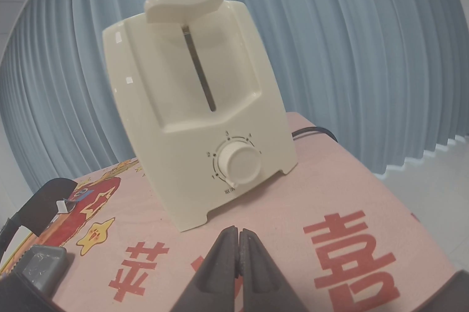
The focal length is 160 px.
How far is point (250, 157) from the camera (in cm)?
11.7
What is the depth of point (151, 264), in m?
0.09
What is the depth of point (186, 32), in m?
0.10
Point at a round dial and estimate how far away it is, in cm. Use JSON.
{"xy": [239, 159], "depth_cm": 11.3}
